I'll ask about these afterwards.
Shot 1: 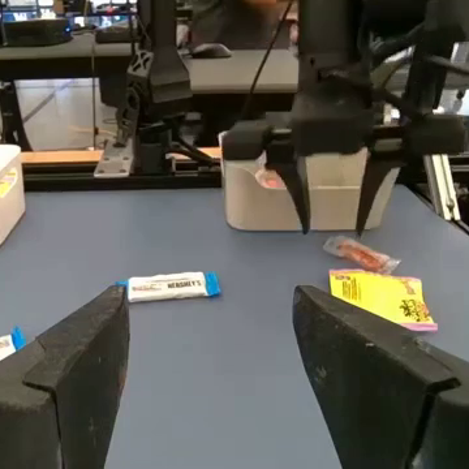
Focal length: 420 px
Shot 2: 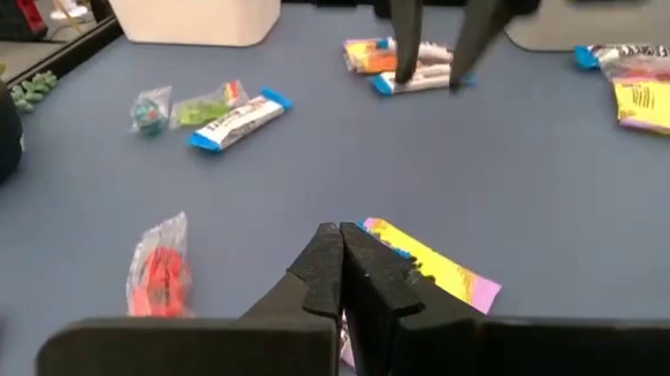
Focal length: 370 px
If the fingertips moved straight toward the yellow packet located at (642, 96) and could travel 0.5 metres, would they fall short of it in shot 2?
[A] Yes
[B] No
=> B
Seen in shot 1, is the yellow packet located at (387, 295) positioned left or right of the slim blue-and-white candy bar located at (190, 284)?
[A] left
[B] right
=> B
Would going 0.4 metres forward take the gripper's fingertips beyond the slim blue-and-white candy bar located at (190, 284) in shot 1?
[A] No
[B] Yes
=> B
